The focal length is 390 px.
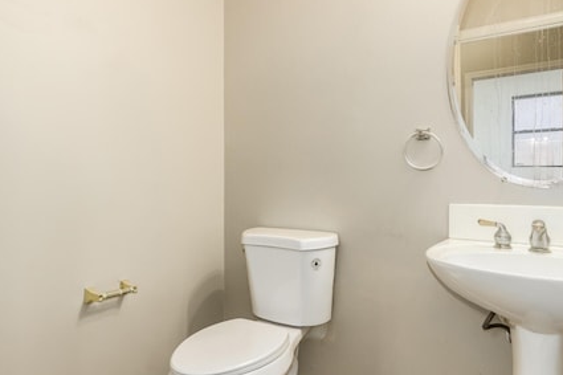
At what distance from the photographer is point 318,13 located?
64.1 inches

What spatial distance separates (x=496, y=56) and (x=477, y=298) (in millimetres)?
813

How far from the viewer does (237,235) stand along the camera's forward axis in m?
1.92

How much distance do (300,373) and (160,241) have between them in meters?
0.85

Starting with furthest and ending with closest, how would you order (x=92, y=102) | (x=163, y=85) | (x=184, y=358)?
(x=163, y=85) > (x=92, y=102) > (x=184, y=358)

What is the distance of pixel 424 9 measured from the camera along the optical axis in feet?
4.53

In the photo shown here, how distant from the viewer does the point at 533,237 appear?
46.0 inches

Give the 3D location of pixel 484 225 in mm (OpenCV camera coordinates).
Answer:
(674, 127, 1283)

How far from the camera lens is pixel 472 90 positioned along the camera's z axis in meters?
1.33

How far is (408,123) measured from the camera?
4.67 ft

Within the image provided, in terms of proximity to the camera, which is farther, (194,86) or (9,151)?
(194,86)

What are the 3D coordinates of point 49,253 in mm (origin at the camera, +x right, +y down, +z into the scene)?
(-758, 216, 1300)

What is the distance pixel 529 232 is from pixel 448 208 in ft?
0.82

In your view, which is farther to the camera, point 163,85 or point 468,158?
point 163,85

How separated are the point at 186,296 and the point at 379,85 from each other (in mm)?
1226

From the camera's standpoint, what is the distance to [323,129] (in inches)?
64.1

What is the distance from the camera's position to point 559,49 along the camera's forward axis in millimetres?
1202

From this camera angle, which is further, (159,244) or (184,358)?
(159,244)

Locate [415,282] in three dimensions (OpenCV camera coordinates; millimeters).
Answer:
(495, 350, 1433)

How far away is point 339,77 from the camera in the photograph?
62.0 inches

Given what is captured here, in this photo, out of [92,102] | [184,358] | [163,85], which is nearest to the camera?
[184,358]

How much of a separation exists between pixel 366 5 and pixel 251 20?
1.93 ft

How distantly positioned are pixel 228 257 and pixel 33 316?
2.86ft
